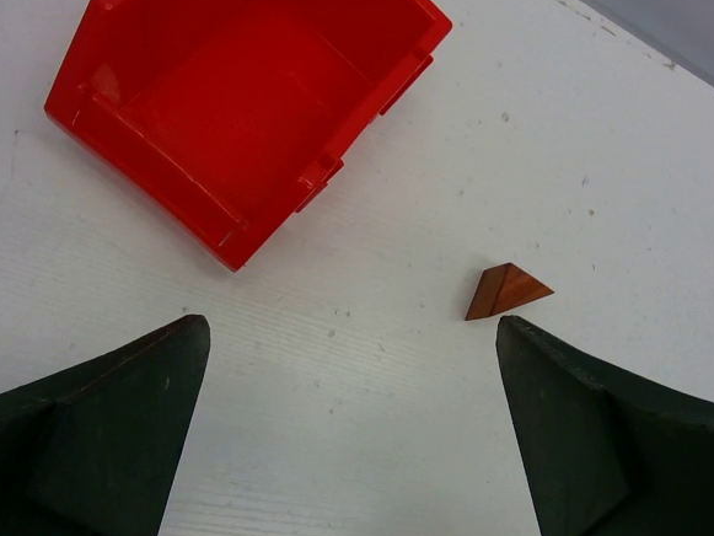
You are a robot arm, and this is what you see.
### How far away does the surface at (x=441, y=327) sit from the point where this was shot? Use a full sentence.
The surface at (x=441, y=327) has a depth from the camera of 320 mm.

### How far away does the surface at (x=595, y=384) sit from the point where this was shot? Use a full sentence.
The surface at (x=595, y=384) has a depth from the camera of 88 mm.

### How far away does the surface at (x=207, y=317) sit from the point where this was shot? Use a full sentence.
The surface at (x=207, y=317) has a depth from the camera of 266 mm.

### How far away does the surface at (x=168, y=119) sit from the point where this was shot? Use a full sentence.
The surface at (x=168, y=119) has a depth from the camera of 277 mm.

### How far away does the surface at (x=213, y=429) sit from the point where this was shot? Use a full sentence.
The surface at (x=213, y=429) has a depth from the camera of 256 mm.

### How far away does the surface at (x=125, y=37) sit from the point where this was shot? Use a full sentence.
The surface at (x=125, y=37) has a depth from the camera of 224 mm.

